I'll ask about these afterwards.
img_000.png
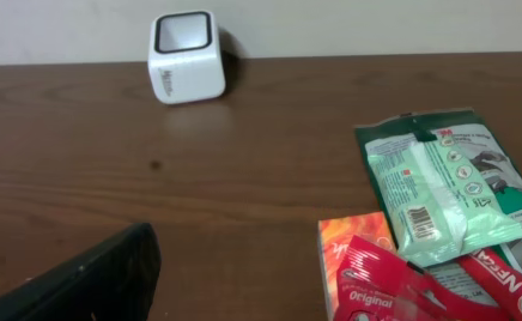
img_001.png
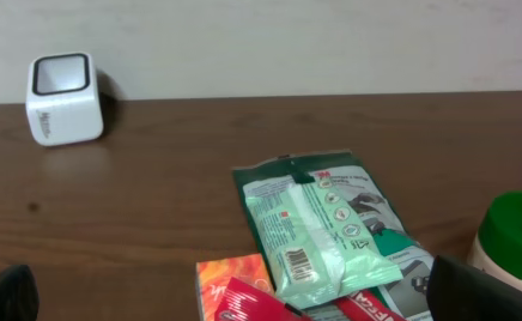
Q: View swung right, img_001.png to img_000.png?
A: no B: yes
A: A
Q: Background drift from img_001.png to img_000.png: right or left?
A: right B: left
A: A
